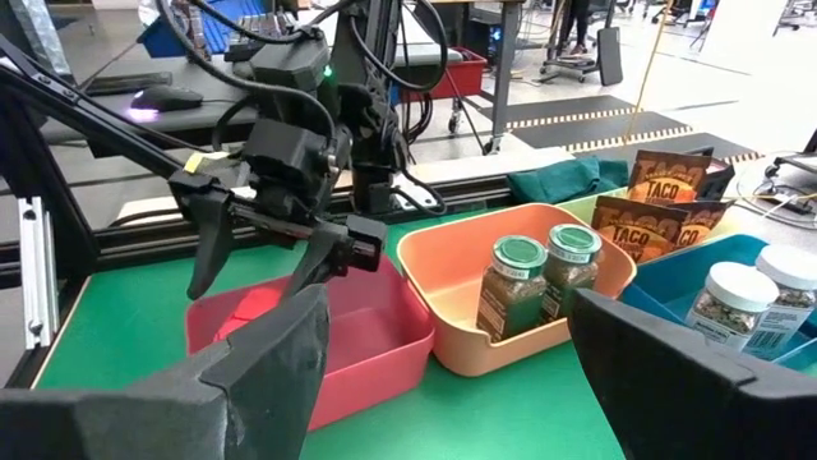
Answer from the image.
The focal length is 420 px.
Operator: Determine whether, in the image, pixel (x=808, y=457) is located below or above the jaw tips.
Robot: Below
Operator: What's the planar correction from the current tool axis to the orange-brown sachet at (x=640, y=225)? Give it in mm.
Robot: 212 to the right, then 80 down
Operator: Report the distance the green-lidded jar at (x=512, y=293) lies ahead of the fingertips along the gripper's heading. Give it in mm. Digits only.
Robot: 209
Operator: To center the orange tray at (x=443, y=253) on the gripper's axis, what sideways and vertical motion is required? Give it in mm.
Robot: 21 to the right, then 120 down
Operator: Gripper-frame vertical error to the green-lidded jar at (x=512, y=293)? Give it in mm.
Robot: 112 down
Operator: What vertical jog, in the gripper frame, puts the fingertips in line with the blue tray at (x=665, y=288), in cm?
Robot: 15.2 down
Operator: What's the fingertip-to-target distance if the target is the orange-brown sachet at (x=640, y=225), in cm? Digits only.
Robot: 36.6
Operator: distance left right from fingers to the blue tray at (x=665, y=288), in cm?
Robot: 25.6 to the right
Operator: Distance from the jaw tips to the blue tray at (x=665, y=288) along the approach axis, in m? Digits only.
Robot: 0.292
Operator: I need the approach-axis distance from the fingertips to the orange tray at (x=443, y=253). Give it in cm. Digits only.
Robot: 31.1
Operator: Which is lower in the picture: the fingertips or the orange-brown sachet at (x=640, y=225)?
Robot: The fingertips
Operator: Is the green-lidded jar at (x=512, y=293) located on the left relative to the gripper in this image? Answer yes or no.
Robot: No
